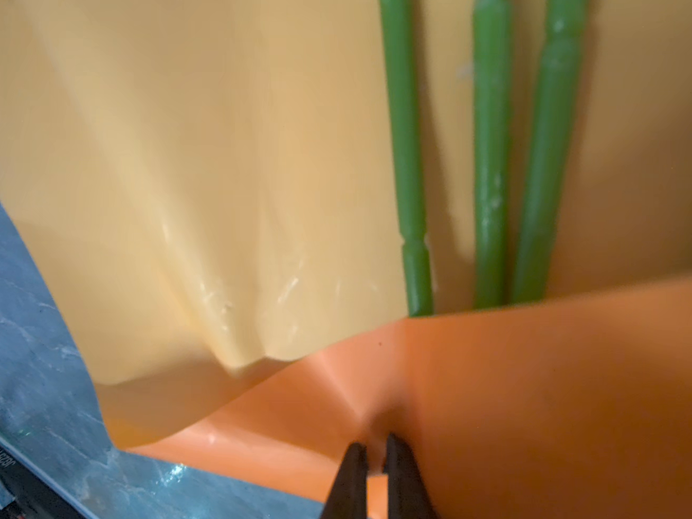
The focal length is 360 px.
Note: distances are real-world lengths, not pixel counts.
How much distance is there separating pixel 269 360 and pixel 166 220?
43 mm

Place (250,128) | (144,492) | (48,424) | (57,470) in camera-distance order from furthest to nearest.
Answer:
(57,470)
(48,424)
(144,492)
(250,128)

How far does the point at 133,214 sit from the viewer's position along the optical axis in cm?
9.9

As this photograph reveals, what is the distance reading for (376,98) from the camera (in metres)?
0.061

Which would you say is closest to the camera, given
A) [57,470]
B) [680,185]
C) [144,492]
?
[680,185]

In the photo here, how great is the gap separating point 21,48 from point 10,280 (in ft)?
0.397

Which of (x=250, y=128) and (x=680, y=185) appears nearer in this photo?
(x=680, y=185)

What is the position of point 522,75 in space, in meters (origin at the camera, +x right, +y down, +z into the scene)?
(0.027, -0.026, 0.052)

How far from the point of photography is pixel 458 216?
0.215 ft

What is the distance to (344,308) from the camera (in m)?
0.083

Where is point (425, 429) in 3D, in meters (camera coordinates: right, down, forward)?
(0.018, 0.035, 0.077)

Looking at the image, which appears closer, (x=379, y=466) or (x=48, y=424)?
(x=379, y=466)

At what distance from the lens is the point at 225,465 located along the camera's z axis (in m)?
0.108

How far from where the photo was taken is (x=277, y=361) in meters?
0.099

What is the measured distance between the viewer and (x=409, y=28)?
2.17 inches

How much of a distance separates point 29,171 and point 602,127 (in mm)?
157

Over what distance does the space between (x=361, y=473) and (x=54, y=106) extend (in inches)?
4.60

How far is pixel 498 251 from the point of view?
0.065 m

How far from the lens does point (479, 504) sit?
71 millimetres

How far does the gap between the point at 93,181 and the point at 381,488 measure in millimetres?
109

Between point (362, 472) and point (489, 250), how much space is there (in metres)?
0.055

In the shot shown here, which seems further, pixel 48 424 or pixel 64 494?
pixel 64 494

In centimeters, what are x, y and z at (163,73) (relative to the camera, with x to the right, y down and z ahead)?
(-3.7, -3.6, 7.7)
